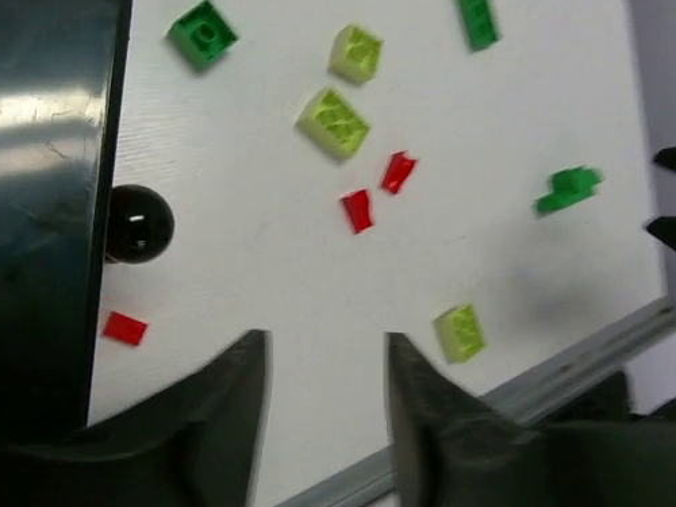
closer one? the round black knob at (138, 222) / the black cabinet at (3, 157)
the black cabinet
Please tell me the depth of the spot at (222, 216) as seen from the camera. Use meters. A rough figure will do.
0.38 meters
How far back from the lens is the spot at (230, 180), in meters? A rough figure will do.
0.39 meters
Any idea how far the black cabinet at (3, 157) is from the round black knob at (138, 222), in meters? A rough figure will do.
0.05 meters
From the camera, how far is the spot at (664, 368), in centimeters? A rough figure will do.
69 centimeters
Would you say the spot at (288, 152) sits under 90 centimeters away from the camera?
yes
